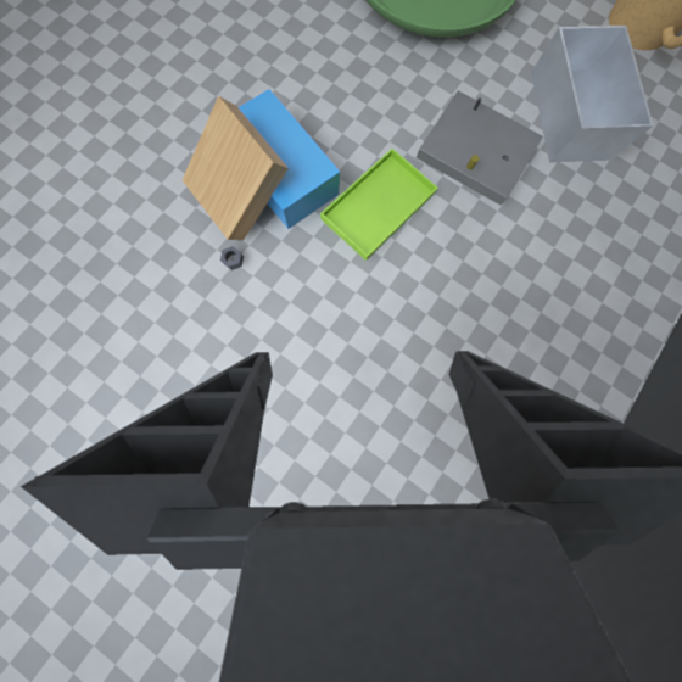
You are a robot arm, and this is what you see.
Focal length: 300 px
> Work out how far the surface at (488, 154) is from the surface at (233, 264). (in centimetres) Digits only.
29.6
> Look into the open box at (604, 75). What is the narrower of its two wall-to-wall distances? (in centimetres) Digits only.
6.8
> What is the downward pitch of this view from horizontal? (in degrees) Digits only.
81
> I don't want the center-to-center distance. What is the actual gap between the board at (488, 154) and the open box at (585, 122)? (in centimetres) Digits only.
1.2
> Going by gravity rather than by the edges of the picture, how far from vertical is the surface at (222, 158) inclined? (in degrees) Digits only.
52
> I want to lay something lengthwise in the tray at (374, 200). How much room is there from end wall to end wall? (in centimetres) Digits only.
10.6
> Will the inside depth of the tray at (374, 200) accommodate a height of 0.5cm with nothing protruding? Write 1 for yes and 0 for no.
1
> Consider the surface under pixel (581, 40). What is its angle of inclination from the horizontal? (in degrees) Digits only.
90
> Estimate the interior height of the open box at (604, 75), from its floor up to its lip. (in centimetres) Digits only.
4.3
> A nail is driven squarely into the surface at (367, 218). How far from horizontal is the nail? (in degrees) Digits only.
90
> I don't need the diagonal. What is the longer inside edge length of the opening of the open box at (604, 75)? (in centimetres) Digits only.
11.7
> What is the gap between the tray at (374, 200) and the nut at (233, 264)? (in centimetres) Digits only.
9.0
